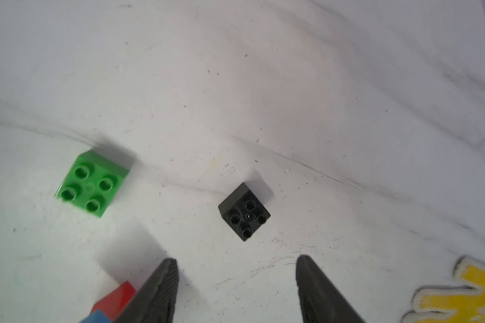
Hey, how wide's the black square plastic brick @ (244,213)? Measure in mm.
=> 36 millimetres.
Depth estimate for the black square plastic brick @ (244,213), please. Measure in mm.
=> 180 millimetres.
